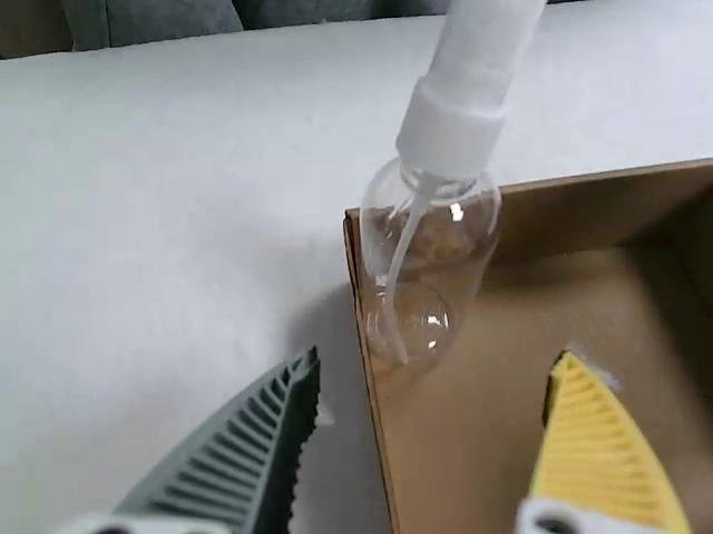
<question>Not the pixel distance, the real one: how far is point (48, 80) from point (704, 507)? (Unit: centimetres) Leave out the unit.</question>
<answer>36</answer>
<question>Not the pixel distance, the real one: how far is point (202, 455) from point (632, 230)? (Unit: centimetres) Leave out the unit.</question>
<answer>20</answer>
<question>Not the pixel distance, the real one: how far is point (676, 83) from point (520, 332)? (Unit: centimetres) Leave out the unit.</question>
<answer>18</answer>
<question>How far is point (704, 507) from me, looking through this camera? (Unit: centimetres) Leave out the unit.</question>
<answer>18</answer>
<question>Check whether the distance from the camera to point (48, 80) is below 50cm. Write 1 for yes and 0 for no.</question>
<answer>1</answer>
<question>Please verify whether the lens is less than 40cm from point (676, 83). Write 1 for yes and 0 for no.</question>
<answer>1</answer>
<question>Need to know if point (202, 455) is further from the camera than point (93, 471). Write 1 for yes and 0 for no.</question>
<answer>0</answer>
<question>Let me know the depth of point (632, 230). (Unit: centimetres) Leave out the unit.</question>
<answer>22</answer>
